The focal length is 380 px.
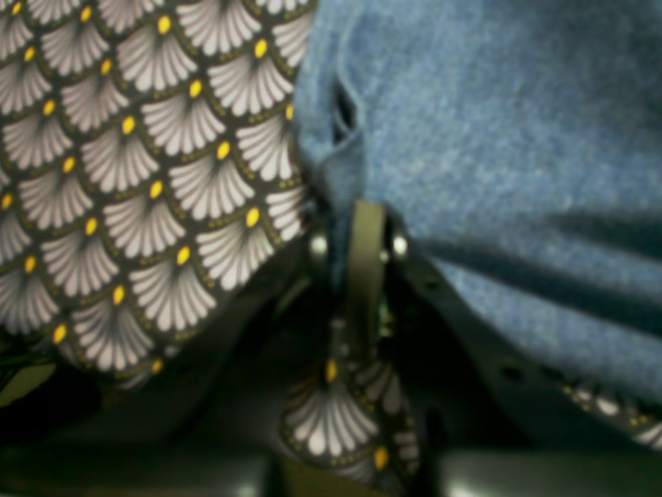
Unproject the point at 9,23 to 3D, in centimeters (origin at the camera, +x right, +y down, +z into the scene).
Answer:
(-13.8, -9.7, 16.6)

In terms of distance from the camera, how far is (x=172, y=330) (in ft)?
0.428

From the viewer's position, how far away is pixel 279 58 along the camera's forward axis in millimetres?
136

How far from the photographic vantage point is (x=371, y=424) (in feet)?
0.368

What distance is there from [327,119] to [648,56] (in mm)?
94

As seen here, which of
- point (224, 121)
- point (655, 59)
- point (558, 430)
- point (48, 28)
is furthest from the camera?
point (48, 28)

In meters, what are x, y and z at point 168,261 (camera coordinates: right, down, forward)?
(-0.057, 0.005, 0.134)

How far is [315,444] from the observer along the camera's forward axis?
11.5 cm

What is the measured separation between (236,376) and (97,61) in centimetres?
15.0

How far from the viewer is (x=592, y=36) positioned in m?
0.107

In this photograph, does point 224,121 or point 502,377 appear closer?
point 502,377

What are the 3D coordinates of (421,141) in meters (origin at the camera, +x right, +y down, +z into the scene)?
(0.028, -0.033, 0.116)

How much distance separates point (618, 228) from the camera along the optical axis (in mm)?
100

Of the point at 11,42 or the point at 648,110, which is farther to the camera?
the point at 11,42

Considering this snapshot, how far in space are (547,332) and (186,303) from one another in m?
0.113

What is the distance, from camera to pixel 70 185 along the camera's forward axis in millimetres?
148

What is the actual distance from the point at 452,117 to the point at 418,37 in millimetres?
29

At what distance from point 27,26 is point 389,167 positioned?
0.169m

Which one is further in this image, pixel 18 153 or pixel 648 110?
pixel 18 153

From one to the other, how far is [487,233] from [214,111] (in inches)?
4.07

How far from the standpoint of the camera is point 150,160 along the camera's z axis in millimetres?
142

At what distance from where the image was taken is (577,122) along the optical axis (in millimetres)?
108

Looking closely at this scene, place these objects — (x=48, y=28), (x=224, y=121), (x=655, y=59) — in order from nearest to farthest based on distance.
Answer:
(x=655, y=59) < (x=224, y=121) < (x=48, y=28)
